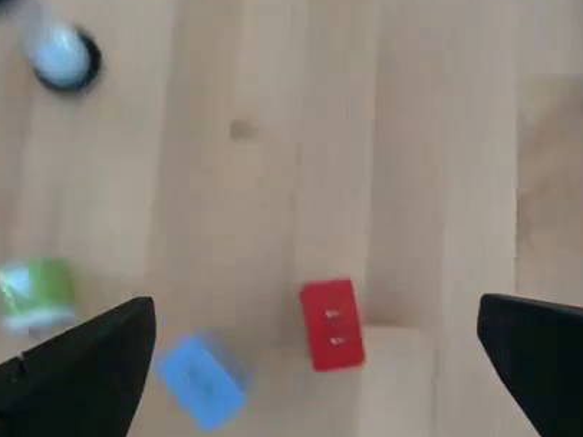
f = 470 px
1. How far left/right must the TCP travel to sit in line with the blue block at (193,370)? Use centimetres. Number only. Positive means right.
-5.5
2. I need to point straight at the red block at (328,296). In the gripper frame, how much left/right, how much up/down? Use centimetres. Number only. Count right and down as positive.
(+1.5, +6.0)
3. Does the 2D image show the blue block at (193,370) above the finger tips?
no
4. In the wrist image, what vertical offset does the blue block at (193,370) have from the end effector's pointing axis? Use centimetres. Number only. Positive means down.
+9.4
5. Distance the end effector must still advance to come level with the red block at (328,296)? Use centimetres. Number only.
12.2
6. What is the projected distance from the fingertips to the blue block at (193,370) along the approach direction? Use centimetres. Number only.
10.5
